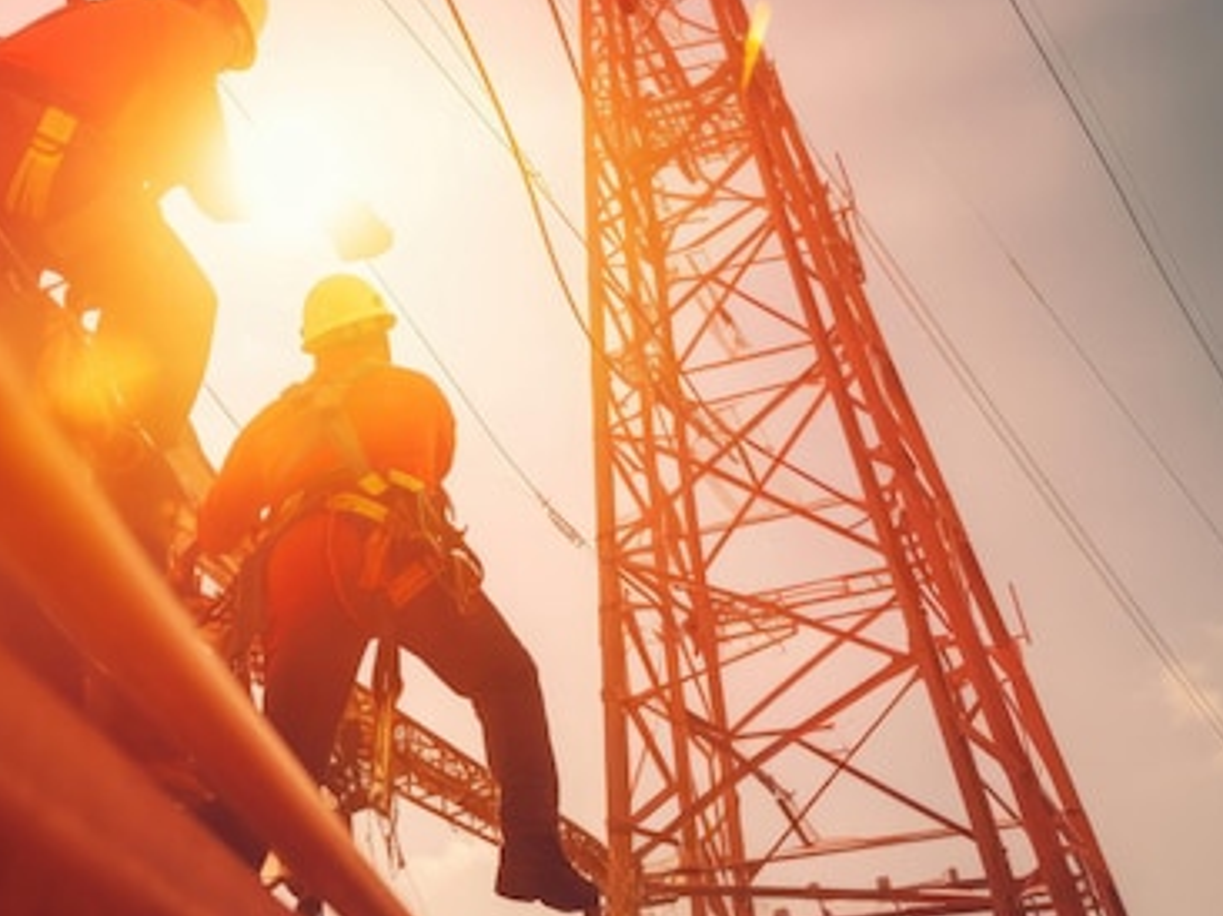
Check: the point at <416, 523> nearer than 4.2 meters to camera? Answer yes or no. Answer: Yes.
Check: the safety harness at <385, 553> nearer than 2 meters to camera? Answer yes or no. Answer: No.
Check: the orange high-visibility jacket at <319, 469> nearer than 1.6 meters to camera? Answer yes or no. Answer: No.
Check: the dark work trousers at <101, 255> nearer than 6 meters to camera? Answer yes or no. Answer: Yes.
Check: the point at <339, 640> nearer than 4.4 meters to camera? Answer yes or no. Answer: Yes.
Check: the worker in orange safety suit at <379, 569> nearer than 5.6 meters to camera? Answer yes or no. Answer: Yes.
